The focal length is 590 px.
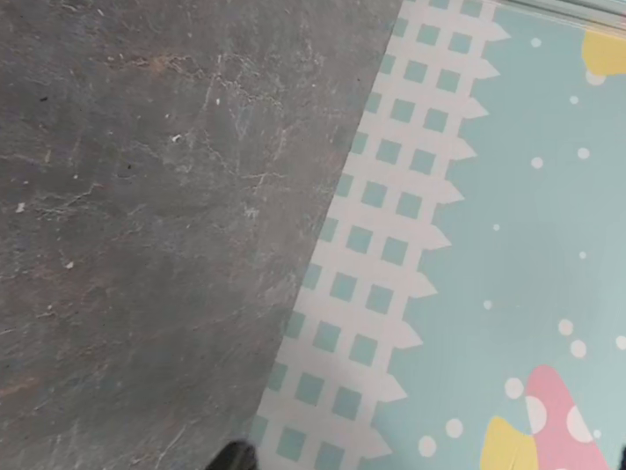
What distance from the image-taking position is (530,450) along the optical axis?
691mm

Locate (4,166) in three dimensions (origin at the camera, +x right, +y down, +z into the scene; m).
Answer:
(-0.130, -0.031, 0.289)

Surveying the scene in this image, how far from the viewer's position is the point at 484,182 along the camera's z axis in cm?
76.7

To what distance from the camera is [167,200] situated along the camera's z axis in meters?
0.416

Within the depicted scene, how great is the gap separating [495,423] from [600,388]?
13.2 cm

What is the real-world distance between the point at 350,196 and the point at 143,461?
40.6 centimetres

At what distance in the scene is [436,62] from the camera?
81.9 centimetres

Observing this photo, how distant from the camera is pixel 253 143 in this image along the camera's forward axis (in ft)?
1.643

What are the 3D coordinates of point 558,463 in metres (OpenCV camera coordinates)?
(0.287, 0.245, 0.680)

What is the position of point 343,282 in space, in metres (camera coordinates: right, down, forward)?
(0.046, 0.054, 0.788)

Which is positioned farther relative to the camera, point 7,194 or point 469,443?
point 469,443

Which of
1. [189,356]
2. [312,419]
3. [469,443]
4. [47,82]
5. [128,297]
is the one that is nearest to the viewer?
[47,82]

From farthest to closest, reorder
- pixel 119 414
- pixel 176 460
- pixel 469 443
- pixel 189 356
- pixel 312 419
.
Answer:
pixel 312 419 → pixel 469 443 → pixel 176 460 → pixel 189 356 → pixel 119 414

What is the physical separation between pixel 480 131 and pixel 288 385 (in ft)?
1.296

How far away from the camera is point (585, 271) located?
71.1 cm

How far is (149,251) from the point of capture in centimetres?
41.7

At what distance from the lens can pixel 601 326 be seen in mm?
693

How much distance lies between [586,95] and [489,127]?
145 mm

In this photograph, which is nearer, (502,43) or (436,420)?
(436,420)

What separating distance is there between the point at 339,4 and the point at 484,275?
1.206ft

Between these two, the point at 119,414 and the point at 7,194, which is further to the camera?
the point at 119,414

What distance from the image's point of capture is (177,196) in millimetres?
425

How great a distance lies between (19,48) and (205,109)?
0.156m
